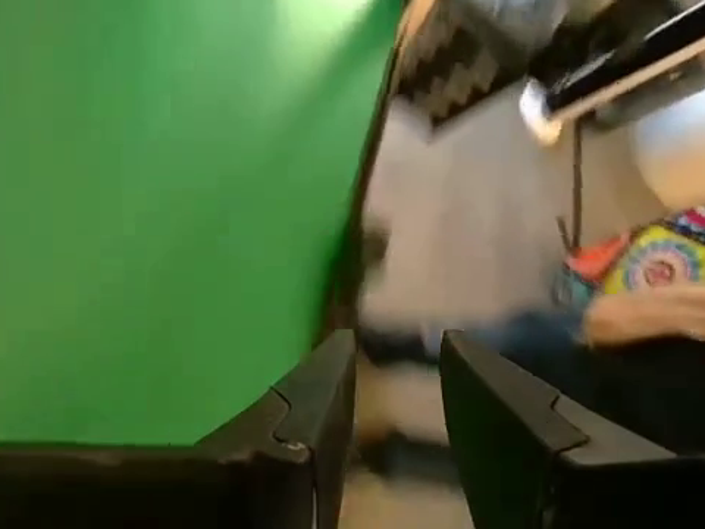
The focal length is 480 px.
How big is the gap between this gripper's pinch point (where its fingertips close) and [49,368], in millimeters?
281

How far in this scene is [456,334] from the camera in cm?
10.0

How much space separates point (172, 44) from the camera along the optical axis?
16.11 inches

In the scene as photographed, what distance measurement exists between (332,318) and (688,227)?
2.091 meters

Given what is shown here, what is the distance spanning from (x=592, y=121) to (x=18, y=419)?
126.52 inches

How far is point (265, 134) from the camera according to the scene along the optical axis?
0.443 meters

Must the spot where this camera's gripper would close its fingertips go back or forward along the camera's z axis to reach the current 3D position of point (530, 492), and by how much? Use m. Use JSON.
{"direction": "back", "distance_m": 0.050}

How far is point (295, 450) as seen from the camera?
59 mm

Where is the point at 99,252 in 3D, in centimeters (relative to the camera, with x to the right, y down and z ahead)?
(-18.2, -0.9, 33.4)

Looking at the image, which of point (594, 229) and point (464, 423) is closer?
point (464, 423)

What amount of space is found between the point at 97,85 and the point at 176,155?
76mm

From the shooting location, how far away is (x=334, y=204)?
1.540ft

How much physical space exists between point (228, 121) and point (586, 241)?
246.8 cm

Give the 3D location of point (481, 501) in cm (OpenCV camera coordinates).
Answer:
(2.1, 3.9, 7.8)

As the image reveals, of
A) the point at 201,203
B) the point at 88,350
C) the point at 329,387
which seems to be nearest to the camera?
the point at 329,387

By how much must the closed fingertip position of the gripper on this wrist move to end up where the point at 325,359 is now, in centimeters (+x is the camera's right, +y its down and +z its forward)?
(-1.2, -0.3, -2.3)

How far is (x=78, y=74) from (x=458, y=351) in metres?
0.386

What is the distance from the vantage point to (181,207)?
0.379 meters

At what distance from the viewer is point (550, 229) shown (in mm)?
2312

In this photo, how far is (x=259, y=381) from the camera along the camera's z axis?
0.377m

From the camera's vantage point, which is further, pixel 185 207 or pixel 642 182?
pixel 642 182

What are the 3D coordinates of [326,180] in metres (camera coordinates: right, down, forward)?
(-0.026, -0.084, 0.472)

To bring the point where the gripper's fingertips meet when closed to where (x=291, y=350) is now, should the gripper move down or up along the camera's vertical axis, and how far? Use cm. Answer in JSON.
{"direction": "down", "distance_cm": 5.3}

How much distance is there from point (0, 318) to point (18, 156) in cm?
11.3

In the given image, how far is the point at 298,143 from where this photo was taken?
464 millimetres

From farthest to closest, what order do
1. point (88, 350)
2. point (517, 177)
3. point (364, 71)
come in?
1. point (517, 177)
2. point (364, 71)
3. point (88, 350)

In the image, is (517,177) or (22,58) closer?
(22,58)
